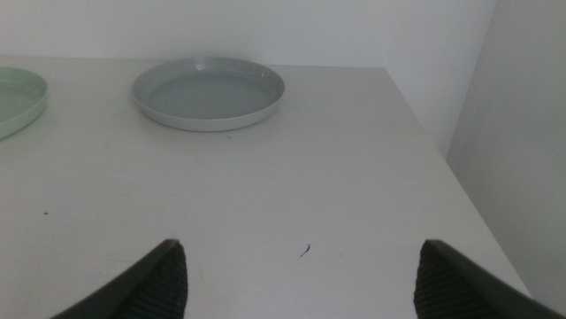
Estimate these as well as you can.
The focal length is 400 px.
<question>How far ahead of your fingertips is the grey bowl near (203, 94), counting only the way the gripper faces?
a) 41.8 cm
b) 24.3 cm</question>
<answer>a</answer>
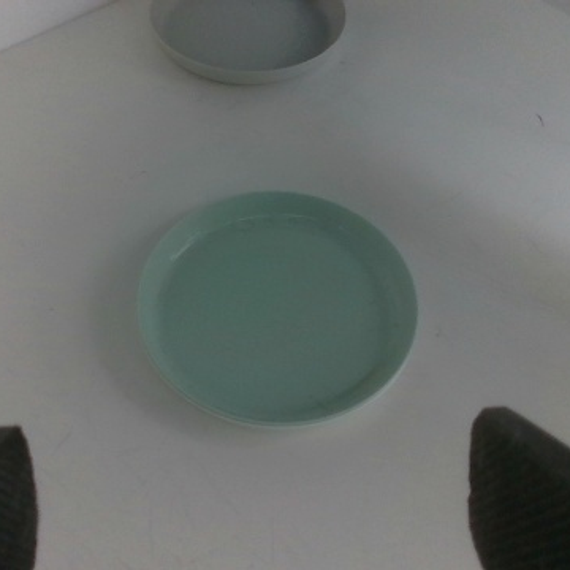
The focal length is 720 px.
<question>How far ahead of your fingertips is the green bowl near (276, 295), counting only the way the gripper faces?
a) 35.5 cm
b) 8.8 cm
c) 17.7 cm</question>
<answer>a</answer>
